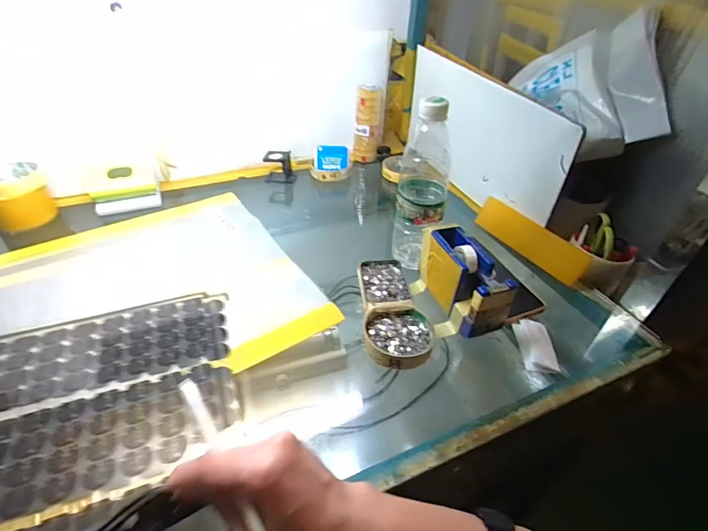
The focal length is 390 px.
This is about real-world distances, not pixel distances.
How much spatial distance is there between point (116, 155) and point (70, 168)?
7.8 centimetres

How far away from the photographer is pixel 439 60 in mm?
705

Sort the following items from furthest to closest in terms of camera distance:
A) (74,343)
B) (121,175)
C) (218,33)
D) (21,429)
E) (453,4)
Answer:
1. (453,4)
2. (218,33)
3. (121,175)
4. (74,343)
5. (21,429)

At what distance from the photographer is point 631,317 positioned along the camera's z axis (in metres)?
0.504

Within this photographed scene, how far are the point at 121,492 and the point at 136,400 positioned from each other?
87mm

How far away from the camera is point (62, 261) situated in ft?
1.817

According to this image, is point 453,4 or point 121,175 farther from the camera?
point 453,4

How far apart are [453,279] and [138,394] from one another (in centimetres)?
36.2

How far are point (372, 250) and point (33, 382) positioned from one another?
67.2cm

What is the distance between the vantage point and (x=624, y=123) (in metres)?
0.527

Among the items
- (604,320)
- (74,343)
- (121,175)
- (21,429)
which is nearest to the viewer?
(21,429)

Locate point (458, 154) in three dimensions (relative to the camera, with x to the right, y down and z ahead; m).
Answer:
(0.197, -0.209, 0.736)

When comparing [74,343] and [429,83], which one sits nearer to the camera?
[74,343]

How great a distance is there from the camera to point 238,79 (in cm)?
78.8

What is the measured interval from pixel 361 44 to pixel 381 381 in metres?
0.647

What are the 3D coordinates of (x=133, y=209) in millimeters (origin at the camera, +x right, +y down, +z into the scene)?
(-381, -97, 674)

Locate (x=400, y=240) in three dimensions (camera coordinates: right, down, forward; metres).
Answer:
(0.070, -0.038, 0.584)

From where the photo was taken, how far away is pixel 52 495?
0.321 m

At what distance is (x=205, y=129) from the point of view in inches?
31.05

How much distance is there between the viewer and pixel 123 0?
673 millimetres

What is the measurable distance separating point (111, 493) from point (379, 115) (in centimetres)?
73.5

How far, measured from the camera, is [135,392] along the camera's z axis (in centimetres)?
39.5
